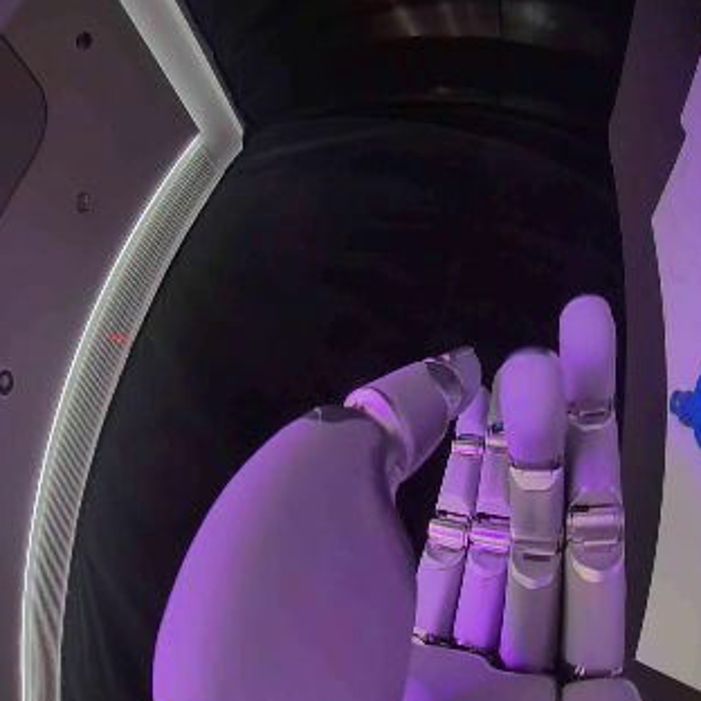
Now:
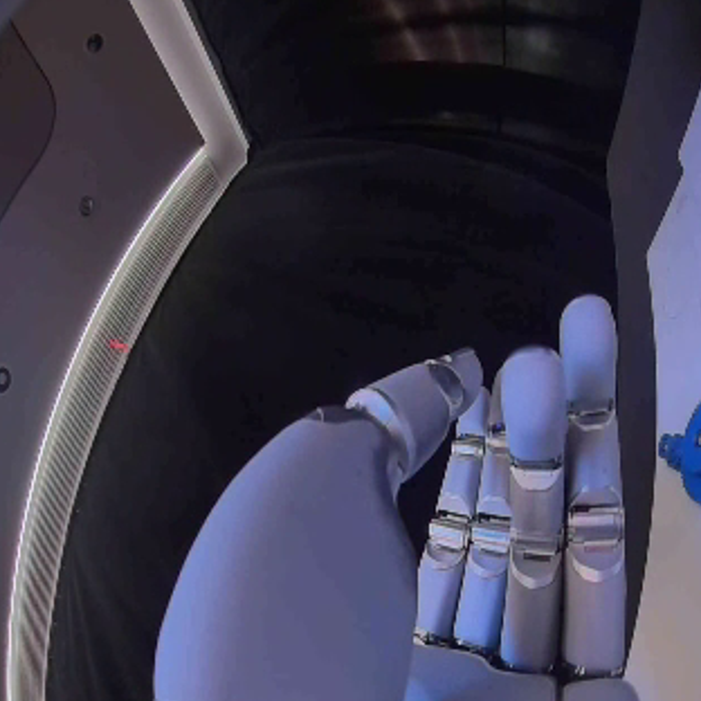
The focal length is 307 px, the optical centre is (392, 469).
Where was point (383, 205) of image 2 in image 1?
[382, 182]
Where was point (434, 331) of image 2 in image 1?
[439, 304]
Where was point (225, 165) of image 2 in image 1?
[221, 152]
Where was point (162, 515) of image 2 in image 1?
[171, 504]
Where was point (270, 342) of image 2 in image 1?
[274, 324]
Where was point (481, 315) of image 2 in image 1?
[485, 287]
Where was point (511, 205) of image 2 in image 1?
[511, 177]
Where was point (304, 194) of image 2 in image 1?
[302, 176]
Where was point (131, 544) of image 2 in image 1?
[140, 536]
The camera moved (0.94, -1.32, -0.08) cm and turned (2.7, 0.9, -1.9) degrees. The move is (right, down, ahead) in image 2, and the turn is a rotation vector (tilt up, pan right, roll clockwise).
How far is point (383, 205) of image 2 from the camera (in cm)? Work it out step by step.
Same point in image 1: (382, 182)
Lens distortion: too large to triangulate
Depth ~ 84.6 cm
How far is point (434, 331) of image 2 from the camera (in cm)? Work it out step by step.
Same point in image 1: (439, 304)
Lens distortion: too large to triangulate
Depth ~ 70.4 cm
